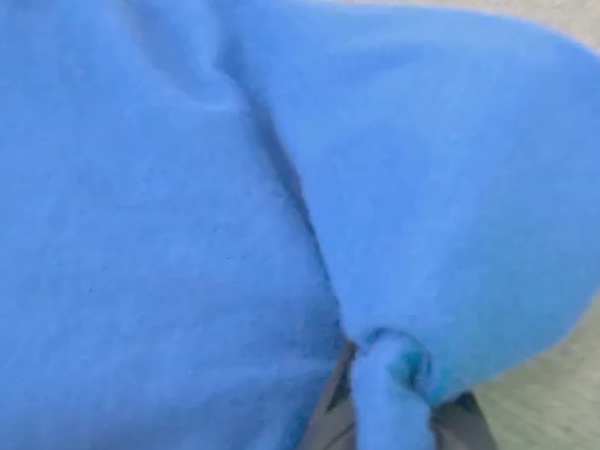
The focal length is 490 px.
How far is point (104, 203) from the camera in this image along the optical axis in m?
0.112

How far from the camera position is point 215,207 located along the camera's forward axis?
0.107m

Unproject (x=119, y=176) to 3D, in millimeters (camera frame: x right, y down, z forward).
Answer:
(-37, -10, 113)

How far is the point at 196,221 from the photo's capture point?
0.353 feet

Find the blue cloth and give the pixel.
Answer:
[65,245]

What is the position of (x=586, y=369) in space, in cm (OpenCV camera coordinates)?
(6.7, 3.4, 10.3)

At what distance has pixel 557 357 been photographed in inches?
4.16

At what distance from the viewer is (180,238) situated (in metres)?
0.107

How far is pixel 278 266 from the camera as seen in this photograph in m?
0.102

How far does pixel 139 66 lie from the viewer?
0.379ft

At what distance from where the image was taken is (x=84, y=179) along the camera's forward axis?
0.114 meters

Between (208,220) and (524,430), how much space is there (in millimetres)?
84
